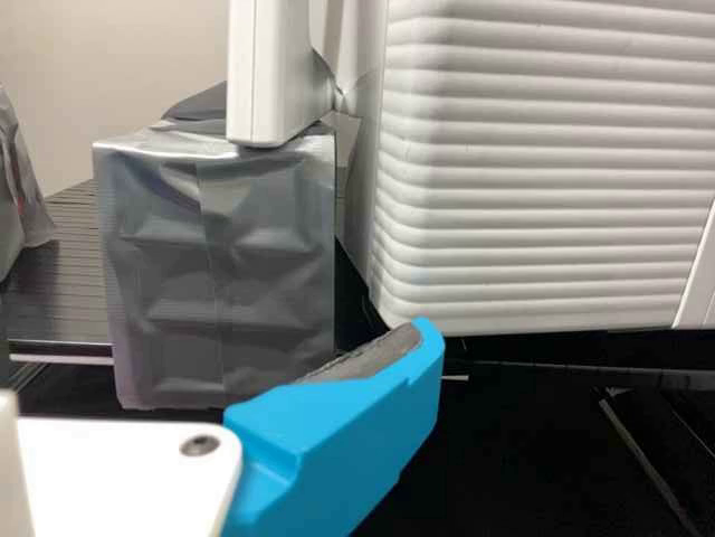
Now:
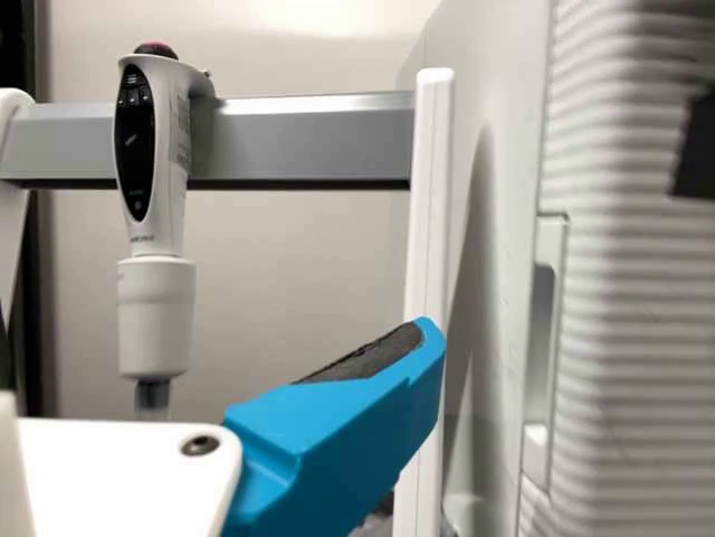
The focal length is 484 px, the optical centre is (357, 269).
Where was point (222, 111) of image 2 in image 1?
out of view
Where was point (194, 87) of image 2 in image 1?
out of view
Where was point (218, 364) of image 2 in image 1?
[123, 118]
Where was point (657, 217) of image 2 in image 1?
out of view
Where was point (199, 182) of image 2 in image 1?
out of view
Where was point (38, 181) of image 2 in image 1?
out of view
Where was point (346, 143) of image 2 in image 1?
out of view
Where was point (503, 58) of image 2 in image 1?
out of view
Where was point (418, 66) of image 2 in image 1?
out of view
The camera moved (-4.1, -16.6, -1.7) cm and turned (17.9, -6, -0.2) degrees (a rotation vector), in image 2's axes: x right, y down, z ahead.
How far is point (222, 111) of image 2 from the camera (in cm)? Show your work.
In image 1: out of view, so can't triangulate
Depth by eye ≈ 27.2 cm
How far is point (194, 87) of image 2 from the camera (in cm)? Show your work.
In image 1: out of view, so can't triangulate
Depth by eye ≈ 26.9 cm
